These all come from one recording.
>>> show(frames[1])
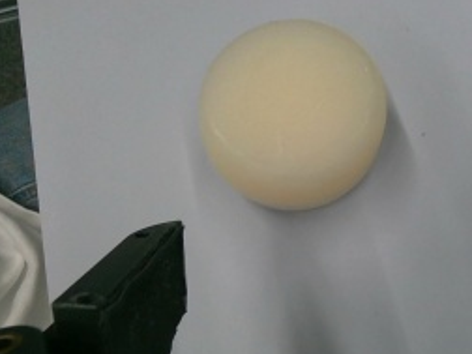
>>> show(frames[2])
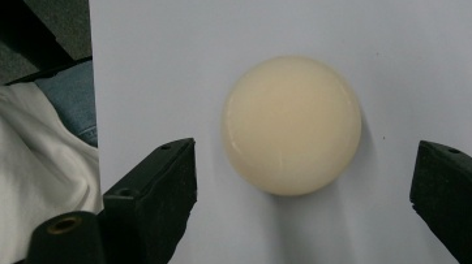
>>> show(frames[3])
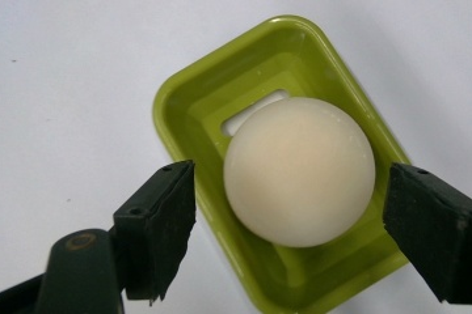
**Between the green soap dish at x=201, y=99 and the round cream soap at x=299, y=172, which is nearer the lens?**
The round cream soap

